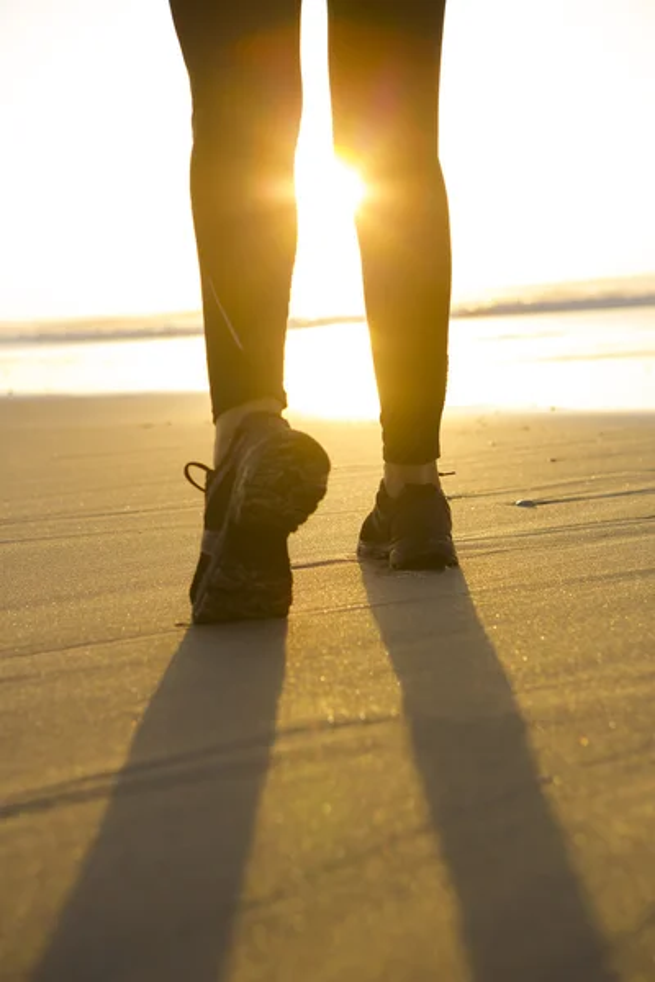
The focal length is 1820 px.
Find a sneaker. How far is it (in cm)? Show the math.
Pixel: (254, 519)
Opposite edges: (225, 621), (284, 419)
Apparent size = √((284 − 225)² + (621 − 419)²) = 210 px
True size ≈ 21.0 cm
Depth = focal length × true size / apparent size = 1820 × 21.0 / 210 = 182.0 cm
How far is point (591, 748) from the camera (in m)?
1.440
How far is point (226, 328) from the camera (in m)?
1.922
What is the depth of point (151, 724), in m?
1.524
